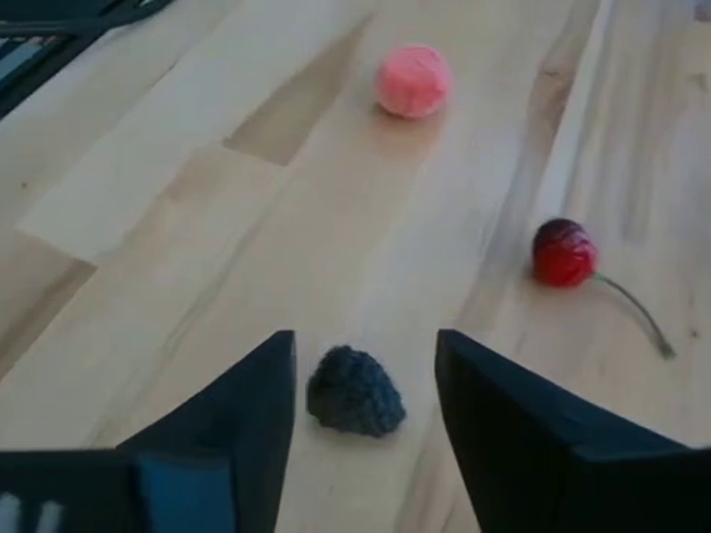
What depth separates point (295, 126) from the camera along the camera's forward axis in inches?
8.00

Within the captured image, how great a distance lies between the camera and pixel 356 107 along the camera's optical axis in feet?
0.691

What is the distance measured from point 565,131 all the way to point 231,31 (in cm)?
16.8

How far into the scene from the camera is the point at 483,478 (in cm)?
8.3

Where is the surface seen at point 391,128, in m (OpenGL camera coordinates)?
(0.015, 0.058, -0.203)

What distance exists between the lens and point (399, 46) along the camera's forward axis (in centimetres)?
23.5

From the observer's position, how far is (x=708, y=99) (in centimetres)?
21.6

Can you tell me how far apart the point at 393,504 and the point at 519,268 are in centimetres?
8.7

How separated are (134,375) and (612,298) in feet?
0.507

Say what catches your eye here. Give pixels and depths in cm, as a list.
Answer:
- pink ball [414, 79]: 18.8 cm
- cherry [562, 253]: 15.5 cm
- small dark berry [354, 393]: 12.5 cm

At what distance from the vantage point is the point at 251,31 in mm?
242

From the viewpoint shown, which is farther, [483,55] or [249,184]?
[483,55]

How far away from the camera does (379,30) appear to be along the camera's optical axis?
0.242m

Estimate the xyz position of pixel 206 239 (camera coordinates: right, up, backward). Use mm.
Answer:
(-54, 10, -171)

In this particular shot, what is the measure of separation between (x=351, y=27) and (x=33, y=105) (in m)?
0.157

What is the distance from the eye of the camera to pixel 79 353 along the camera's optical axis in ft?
0.478

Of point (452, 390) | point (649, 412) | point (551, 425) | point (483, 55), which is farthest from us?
point (483, 55)

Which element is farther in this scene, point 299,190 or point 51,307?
point 299,190
